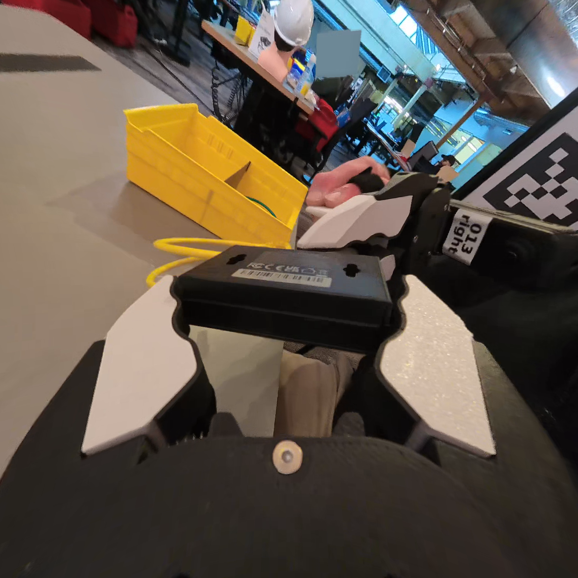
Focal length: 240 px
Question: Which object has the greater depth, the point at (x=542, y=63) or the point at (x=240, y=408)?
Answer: point at (x=542, y=63)

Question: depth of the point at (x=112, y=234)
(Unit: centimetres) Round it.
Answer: 33

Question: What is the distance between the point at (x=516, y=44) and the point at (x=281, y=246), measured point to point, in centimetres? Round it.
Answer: 487

